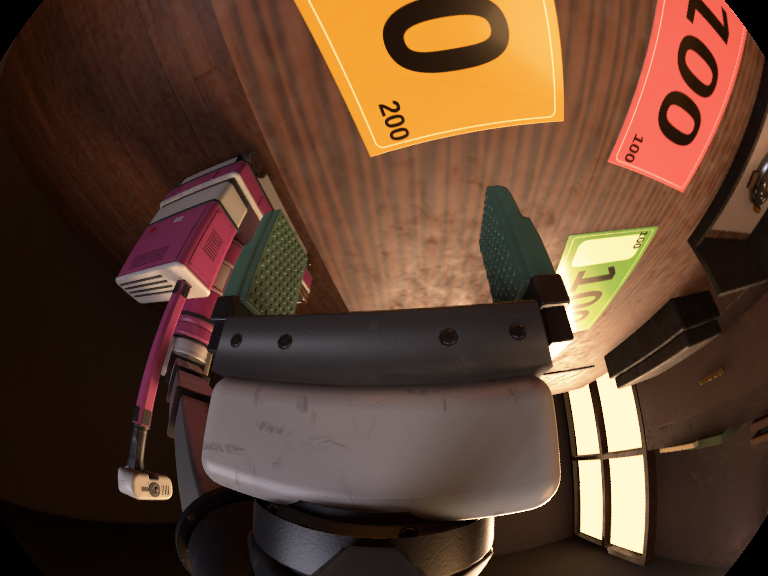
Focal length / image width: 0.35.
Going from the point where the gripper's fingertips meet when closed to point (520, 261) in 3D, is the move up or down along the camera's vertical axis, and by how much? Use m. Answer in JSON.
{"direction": "down", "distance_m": 0.022}

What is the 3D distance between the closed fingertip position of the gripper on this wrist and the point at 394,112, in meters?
0.227

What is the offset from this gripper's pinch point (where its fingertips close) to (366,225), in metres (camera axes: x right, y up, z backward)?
(-0.029, 0.071, -0.302)

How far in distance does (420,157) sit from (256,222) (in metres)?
0.982

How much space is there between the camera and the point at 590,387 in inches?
79.00

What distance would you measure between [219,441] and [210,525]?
80 millimetres

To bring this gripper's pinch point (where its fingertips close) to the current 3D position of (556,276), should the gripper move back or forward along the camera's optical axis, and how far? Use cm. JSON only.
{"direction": "back", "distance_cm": 5.5}

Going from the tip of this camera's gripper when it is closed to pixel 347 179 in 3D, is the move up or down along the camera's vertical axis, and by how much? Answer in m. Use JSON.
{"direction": "up", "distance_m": 0.122}

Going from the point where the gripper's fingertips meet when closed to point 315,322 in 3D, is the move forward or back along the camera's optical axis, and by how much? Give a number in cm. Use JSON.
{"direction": "back", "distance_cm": 5.6}

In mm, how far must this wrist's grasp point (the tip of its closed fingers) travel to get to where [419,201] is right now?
283

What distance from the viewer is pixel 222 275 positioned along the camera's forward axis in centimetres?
100.0

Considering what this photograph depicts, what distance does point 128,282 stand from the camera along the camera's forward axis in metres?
0.686

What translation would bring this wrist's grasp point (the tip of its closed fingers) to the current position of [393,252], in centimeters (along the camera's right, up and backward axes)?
(1.7, 3.3, -35.5)

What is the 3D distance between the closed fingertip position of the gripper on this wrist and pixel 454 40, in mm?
250

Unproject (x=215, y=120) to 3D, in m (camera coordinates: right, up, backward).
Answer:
(-0.750, 0.745, -0.867)

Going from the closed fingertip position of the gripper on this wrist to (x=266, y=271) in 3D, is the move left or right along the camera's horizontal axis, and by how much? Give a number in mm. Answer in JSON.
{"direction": "left", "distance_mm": 50}

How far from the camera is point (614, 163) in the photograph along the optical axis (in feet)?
0.919

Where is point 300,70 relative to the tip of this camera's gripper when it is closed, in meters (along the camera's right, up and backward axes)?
(-0.095, 0.214, -0.095)

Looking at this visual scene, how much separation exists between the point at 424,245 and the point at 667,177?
513mm

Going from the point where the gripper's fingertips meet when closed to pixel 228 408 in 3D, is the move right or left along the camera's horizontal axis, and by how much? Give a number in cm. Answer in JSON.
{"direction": "left", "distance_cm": 4.2}
